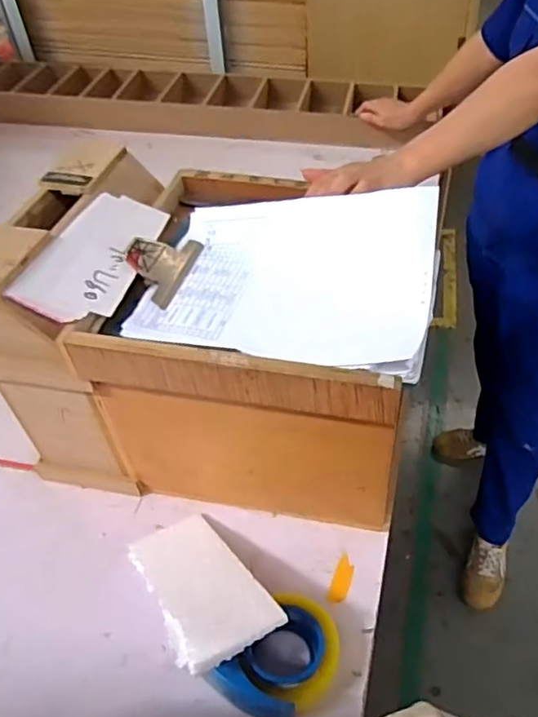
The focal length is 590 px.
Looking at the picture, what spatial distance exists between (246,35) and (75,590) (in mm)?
1565

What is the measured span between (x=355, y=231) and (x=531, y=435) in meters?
0.838

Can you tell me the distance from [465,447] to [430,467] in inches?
5.07

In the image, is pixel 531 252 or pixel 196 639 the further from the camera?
pixel 531 252

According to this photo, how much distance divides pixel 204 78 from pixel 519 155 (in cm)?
97.2

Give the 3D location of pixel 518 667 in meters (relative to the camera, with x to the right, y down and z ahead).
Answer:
(0.597, 0.743, 1.300)

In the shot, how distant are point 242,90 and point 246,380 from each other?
125.3cm

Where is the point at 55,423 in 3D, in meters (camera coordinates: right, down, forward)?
(-0.247, 0.080, 0.721)

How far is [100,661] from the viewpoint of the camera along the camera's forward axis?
0.632m

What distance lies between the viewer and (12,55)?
77.69 inches

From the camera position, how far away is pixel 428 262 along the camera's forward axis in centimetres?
58.0

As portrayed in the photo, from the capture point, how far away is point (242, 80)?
160.5cm

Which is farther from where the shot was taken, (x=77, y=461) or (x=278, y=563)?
(x=77, y=461)

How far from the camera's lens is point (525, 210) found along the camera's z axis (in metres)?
1.020

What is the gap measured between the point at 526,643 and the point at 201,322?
1213 mm

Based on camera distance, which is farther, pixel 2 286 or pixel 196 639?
pixel 2 286

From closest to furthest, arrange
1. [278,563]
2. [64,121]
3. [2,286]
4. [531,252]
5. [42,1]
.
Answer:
1. [2,286]
2. [278,563]
3. [531,252]
4. [64,121]
5. [42,1]

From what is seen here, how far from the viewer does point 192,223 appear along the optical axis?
73.5 centimetres

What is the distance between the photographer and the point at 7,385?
0.692m

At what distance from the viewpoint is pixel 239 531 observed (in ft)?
2.392

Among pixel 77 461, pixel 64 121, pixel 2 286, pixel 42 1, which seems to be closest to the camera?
pixel 2 286

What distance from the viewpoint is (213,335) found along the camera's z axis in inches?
23.71

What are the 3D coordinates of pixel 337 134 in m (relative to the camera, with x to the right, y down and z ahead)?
(0.164, -0.514, 1.404)
